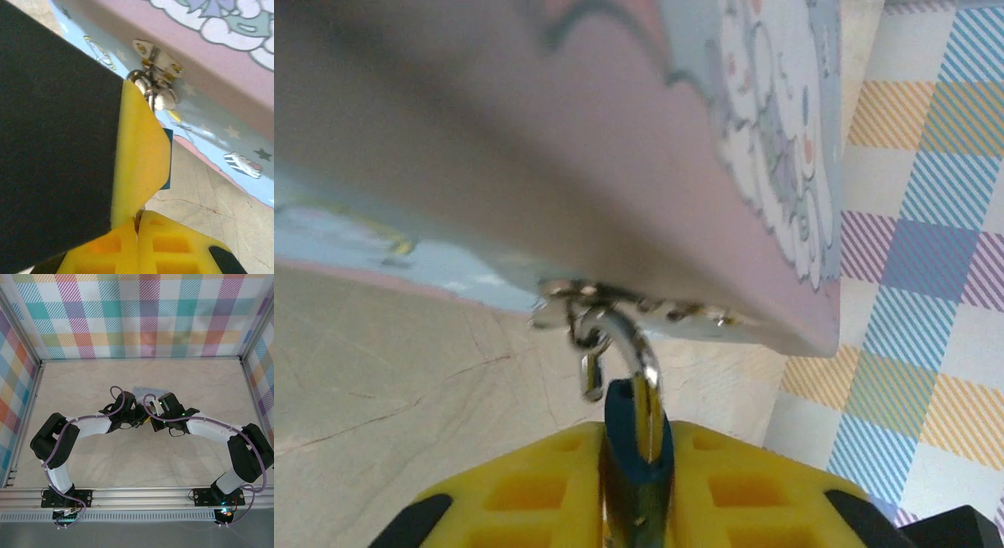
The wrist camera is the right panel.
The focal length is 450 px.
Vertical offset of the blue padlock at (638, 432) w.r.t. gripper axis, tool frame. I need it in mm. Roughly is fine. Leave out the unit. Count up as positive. 15
